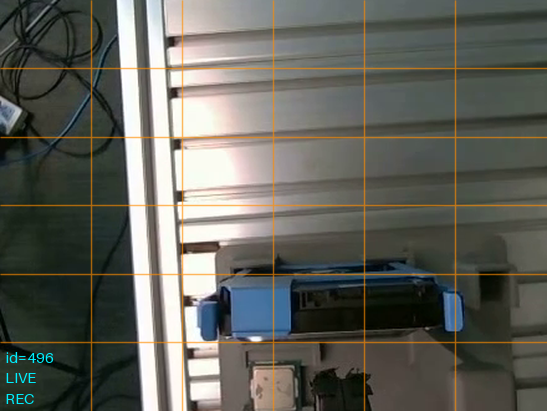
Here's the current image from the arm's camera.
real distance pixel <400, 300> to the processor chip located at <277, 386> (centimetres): 16.9
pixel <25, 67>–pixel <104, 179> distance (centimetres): 34.9
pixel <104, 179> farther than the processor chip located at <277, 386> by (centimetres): 89.4
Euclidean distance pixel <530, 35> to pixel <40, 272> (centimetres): 120.2
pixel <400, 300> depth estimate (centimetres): 21.3
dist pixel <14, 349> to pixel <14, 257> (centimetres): 24.5
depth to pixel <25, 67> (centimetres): 126.9
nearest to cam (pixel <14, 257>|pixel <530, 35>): pixel <530, 35>
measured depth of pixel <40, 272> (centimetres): 124.0
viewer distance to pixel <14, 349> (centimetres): 110.6
